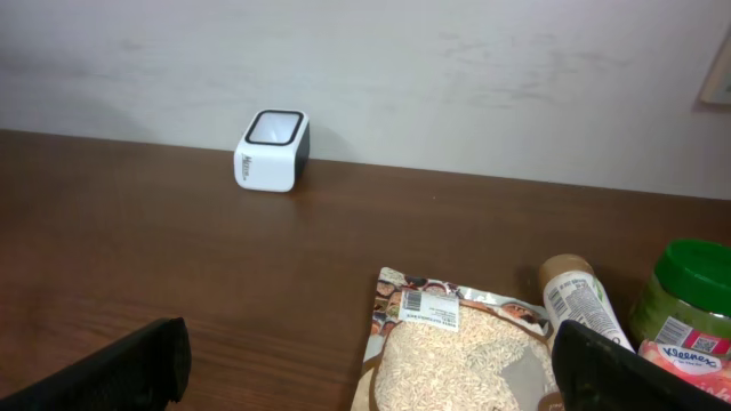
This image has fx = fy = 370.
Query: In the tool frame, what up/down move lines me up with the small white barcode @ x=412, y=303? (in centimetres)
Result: 13 cm down
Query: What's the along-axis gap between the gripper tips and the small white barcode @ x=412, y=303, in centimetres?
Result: 18 cm
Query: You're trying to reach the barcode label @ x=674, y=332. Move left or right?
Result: Right
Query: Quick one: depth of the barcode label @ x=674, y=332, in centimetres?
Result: 27 cm
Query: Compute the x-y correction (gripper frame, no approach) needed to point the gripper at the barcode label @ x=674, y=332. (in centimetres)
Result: 23 cm right, 13 cm down
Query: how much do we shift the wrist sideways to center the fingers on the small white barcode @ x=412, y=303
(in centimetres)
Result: 4 cm right
